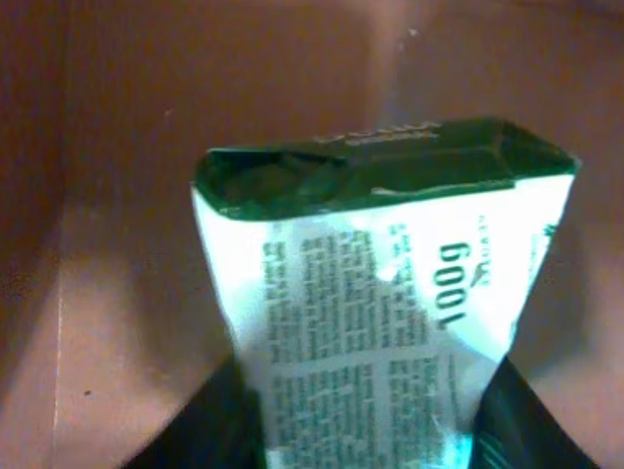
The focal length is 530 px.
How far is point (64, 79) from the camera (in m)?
0.116
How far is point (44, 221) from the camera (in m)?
0.118
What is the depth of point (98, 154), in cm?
11.9
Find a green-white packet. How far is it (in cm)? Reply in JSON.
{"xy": [374, 231], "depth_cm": 6.3}
